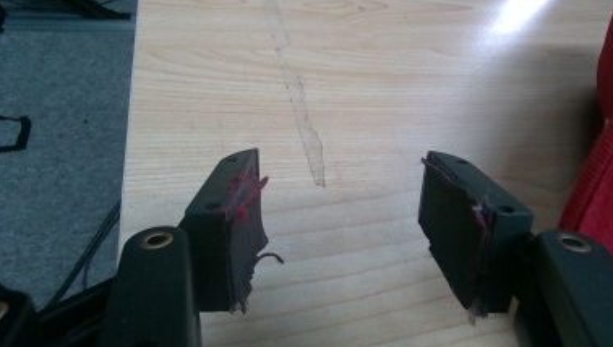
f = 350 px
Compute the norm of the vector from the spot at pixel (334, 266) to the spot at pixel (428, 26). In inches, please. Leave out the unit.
7.4

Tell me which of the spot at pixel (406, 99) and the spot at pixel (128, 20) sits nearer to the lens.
spot at pixel (406, 99)

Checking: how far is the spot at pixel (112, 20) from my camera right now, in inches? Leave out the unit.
43.6

